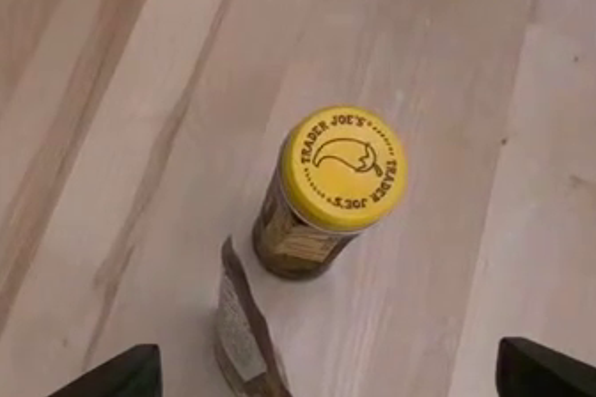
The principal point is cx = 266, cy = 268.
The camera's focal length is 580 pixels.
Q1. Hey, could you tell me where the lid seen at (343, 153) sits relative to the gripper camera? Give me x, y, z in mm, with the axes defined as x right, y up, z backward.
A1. (28, 44, -220)

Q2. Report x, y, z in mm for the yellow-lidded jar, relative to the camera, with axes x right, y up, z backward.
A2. (25, 28, -216)

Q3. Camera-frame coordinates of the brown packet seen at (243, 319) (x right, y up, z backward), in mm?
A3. (-9, -18, -204)

